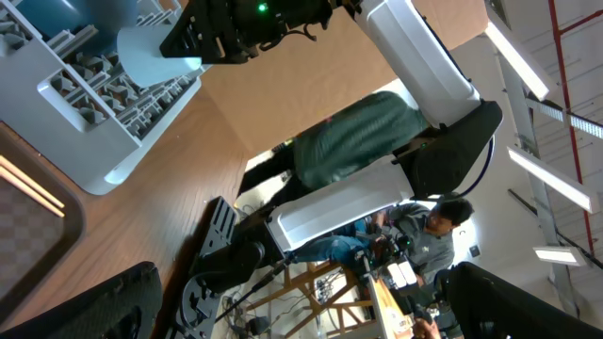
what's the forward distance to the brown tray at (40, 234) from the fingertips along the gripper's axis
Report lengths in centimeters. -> The brown tray at (40, 234) is 17.7 cm ahead.
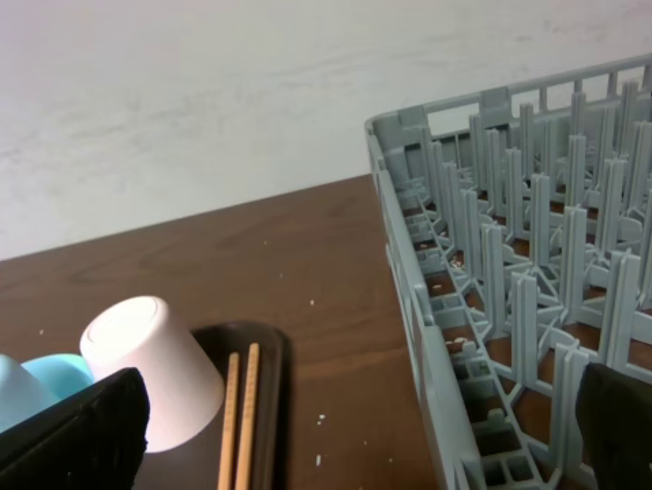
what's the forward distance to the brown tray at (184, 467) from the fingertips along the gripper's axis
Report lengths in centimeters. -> The brown tray at (184, 467) is 12.1 cm ahead.
